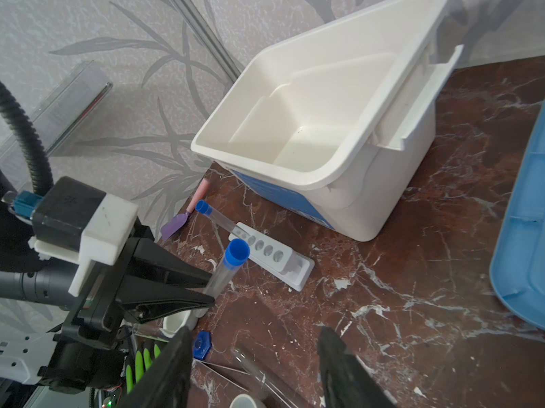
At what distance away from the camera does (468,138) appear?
32.6 centimetres

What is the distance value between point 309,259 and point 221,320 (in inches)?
7.36

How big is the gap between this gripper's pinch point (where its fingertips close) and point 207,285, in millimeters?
119

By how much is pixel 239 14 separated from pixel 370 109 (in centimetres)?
57.0

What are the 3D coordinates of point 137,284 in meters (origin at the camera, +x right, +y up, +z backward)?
(-0.111, -0.062, -0.179)

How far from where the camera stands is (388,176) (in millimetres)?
277

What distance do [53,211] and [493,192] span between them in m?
0.40

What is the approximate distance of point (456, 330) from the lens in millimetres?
236

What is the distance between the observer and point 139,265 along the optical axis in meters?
0.20

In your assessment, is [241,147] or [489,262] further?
[241,147]

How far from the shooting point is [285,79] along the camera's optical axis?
18.17 inches

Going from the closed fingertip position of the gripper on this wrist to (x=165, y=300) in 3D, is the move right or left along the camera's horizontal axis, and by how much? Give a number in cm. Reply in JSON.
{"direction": "left", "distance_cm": 8.1}

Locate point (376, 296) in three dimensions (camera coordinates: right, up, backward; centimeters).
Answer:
(12.2, -10.4, -28.8)

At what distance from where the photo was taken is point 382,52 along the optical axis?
311 mm

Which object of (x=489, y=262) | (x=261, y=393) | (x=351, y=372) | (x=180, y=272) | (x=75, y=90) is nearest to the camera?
(x=351, y=372)

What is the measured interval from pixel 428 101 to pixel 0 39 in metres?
0.80

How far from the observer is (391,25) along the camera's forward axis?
28.1 centimetres

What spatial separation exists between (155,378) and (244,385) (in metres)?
0.32

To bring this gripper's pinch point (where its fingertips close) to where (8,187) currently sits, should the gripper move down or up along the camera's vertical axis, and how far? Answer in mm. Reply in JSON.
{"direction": "up", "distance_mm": 63}

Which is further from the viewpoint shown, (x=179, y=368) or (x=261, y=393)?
(x=261, y=393)

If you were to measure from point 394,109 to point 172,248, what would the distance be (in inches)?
23.00

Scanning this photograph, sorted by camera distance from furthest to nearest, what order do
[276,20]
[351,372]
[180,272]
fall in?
[276,20]
[180,272]
[351,372]

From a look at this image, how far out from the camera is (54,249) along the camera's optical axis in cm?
13.0

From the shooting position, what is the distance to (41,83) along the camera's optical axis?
50.2 centimetres

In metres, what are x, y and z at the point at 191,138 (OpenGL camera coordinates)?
(-0.278, 0.205, -0.756)

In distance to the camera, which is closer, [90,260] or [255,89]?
[90,260]

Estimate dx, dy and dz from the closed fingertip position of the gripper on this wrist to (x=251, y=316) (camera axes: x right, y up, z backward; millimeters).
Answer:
(-26, -118, -272)
